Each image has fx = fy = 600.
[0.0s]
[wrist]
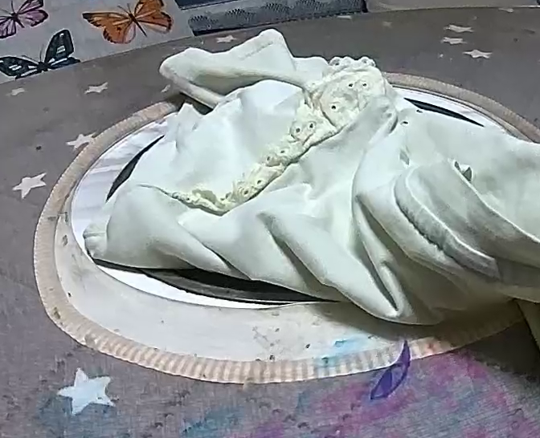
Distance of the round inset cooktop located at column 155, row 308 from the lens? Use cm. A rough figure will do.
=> 25
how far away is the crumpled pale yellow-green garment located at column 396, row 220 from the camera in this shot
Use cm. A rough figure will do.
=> 21
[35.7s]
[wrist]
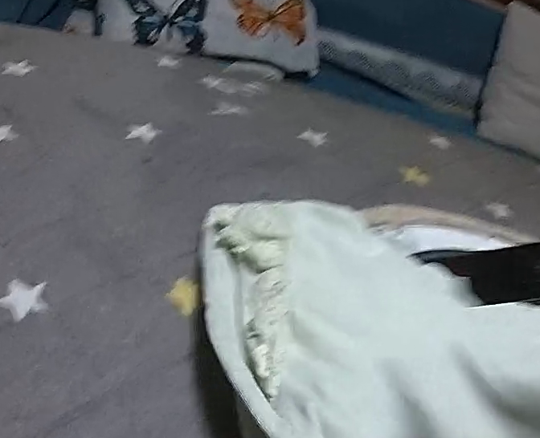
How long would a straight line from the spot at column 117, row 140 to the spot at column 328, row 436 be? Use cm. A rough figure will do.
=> 27
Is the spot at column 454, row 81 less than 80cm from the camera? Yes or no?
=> no
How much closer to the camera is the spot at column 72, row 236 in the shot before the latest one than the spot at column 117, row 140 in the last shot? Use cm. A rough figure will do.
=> 8
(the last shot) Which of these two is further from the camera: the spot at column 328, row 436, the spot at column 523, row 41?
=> spot at column 523, row 41
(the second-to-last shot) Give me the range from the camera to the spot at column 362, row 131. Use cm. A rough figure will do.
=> 30
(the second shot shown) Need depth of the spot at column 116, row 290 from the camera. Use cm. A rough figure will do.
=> 27
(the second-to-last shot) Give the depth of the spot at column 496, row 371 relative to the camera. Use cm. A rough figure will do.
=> 19
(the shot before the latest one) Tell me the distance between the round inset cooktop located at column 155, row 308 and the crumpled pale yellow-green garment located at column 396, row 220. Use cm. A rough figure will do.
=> 11
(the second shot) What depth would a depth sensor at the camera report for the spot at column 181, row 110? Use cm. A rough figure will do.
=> 46
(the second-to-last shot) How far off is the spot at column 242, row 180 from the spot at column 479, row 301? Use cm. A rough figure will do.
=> 14
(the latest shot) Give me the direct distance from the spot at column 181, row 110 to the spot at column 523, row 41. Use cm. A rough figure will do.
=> 158
